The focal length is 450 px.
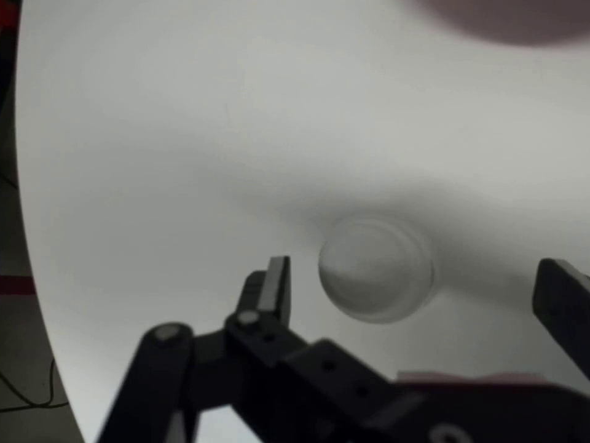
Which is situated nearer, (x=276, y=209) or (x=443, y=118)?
(x=443, y=118)

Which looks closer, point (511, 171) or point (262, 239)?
point (511, 171)

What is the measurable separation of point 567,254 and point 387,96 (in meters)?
0.106

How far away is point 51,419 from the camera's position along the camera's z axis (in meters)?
1.189

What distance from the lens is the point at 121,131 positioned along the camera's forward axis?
26.7cm

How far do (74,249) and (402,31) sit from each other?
0.704ft

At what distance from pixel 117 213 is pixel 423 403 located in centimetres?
22.3

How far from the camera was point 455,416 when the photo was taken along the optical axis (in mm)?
76

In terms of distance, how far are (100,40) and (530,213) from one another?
0.259m

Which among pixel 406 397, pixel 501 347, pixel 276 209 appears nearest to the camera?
pixel 406 397

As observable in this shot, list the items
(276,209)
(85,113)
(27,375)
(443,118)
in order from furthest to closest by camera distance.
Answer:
(27,375)
(85,113)
(276,209)
(443,118)

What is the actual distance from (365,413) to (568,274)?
3.76 inches

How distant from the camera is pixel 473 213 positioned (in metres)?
0.192

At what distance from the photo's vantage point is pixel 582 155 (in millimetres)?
180

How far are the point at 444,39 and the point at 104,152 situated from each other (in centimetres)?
19.5

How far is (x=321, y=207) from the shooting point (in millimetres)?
217

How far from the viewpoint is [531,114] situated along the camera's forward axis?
18.9 centimetres

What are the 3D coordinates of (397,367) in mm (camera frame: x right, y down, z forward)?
(45, 64, 194)

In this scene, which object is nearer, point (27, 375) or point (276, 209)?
point (276, 209)

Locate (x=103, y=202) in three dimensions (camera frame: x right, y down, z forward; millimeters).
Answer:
(-108, -11, 265)

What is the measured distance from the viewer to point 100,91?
0.906 feet

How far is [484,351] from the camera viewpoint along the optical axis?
7.21 inches

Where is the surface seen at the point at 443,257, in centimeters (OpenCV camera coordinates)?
(6.5, 1.6, 19.4)
